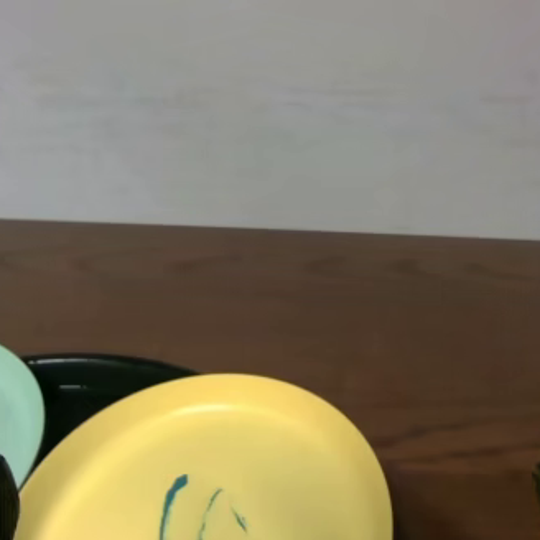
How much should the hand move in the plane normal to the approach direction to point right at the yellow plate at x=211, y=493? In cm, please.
2.8 cm left / 13.8 cm down
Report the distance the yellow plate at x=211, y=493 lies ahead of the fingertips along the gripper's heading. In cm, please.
13.7 cm
